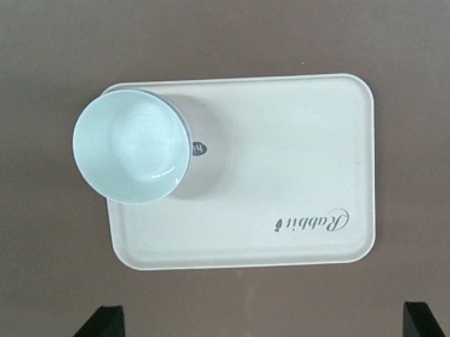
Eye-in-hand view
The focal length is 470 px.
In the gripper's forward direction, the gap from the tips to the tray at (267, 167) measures 373mm.
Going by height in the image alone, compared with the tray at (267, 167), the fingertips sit lower.
